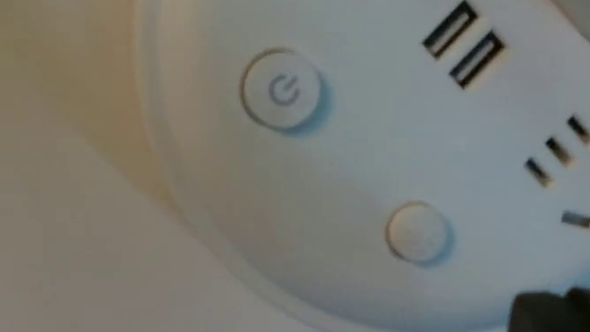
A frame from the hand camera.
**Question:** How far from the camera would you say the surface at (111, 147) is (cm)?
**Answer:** 18.1 cm

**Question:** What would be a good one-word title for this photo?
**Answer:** Controls

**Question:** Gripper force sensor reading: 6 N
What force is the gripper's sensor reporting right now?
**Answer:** 6 N

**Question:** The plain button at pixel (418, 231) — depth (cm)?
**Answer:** 16.4 cm

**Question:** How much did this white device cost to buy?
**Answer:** I can't tell its price from a photo.

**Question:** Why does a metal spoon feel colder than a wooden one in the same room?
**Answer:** Metal conducts heat away from your hand faster than wood does.

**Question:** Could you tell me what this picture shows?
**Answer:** It shows a close-up of a pale, rounded panel with two round raised buttons and several dark slots, with something dark poking in at the bottom right corner.

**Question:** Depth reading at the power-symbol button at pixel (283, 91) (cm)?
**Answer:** 15.5 cm

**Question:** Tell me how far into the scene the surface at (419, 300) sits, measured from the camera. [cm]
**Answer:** 16.9 cm

